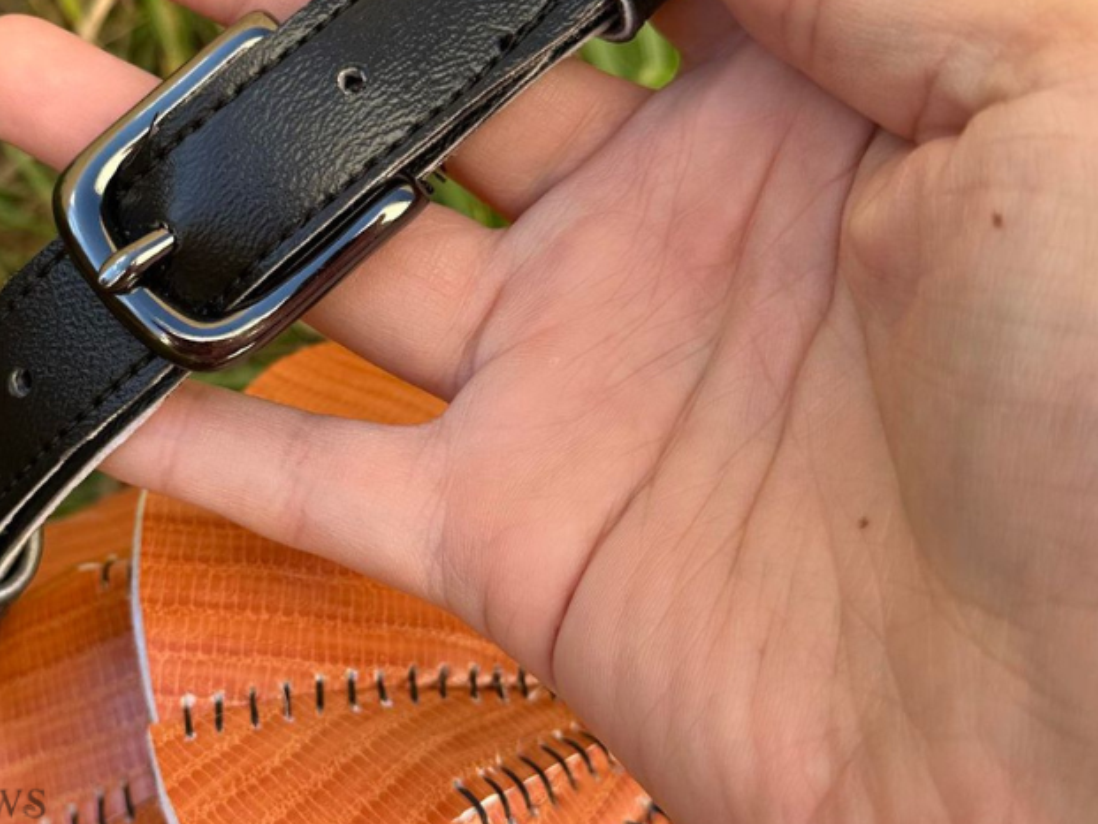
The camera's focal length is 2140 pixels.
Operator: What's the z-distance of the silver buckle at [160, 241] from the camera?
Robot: It's roughly 26.6 centimeters from the lens.
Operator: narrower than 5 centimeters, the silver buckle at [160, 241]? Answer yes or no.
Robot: Yes
